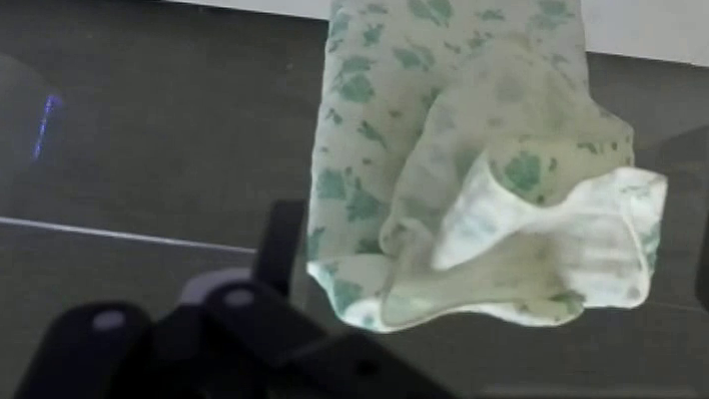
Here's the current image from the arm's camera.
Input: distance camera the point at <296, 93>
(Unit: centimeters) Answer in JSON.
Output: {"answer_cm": 72.6}
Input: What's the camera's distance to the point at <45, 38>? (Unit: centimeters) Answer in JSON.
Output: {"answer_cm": 68.6}
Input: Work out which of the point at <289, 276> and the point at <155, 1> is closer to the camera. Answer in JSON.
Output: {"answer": "point at <289, 276>"}
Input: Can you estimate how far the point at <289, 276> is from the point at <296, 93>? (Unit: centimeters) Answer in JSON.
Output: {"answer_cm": 61.2}
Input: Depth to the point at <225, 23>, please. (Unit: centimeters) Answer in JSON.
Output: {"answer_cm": 74.0}
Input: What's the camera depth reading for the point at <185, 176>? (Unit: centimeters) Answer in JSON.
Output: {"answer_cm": 66.1}
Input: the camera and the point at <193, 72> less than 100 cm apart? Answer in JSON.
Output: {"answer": true}
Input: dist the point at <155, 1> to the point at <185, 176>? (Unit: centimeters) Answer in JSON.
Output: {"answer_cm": 19.5}
